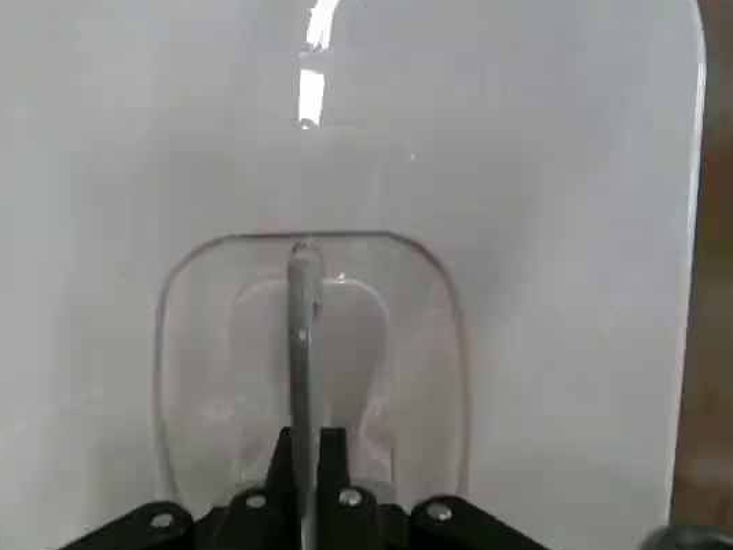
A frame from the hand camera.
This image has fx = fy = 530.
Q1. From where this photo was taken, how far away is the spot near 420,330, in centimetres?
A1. Around 16.4cm.

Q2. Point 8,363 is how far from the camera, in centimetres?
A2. Looks like 14.5cm.

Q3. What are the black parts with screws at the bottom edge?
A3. They are the fingers of the gripper.

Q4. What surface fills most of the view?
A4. A smooth, glossy white surface

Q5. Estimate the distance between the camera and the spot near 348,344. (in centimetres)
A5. It's 16.3cm away.

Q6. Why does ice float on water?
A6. Ice floats because it is less dense than liquid water.

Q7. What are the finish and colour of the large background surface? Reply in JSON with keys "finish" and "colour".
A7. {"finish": "glossy", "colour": "white"}

